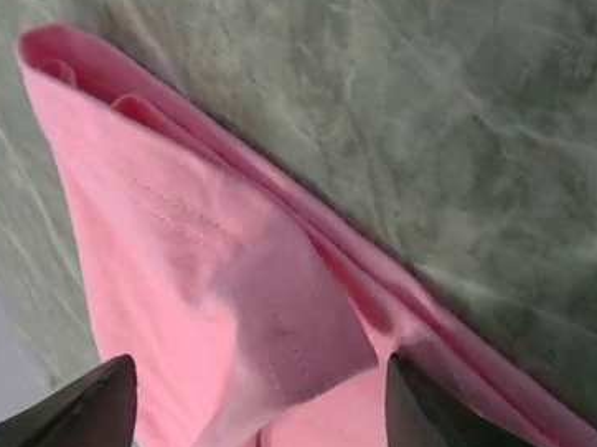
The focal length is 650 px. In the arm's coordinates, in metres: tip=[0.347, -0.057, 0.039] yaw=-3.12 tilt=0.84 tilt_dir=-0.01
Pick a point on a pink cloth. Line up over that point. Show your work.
Pink cloth: at (259, 317)
Going straight down, the gripper lands at: (258, 373)
Error right in the picture ≈ -0.004 m
Error up in the picture ≈ 0.014 m
Picture right, in the arm's axes = (cos(yaw), sin(yaw)) = (cos(-3.12), sin(-3.12)) = (-1.000, -0.022)
Picture up, in the arm's axes = (-sin(yaw), cos(yaw)) = (0.022, -1.000)
Move = error right × picture right + error up × picture up = -0.004 × (-1.000, -0.022) + 0.014 × (0.022, -1.000) = (0.004, -0.014) m
Goal = tip + move = (0.347, -0.057) + (0.004, -0.014) = (0.351, -0.071) m
Length of the move = √(0.004² + (-0.014)²) = 0.015 m
Lined up already (within 0.02 m)? 0.015 < 0.02, so yes
